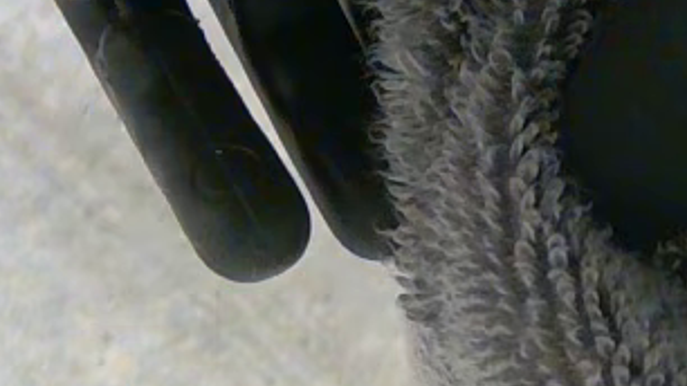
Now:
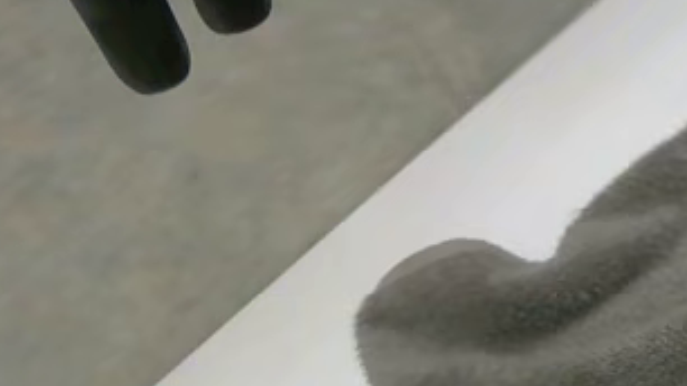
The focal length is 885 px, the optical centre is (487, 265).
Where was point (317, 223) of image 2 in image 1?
out of view
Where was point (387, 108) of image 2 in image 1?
out of view
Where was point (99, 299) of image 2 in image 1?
out of view
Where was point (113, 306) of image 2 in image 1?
out of view
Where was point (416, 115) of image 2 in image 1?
out of view
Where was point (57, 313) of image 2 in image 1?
out of view
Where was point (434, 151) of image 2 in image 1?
out of view
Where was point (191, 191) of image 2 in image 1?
out of view
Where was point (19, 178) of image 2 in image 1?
out of view
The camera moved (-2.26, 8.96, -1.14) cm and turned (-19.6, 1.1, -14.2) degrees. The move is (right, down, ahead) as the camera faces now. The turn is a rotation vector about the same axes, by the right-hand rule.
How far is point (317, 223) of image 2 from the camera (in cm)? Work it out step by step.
In image 1: out of view, so can't triangulate
Depth ~ 69.3 cm
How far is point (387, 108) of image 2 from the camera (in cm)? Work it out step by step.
In image 1: out of view, so can't triangulate
Depth ~ 69.7 cm
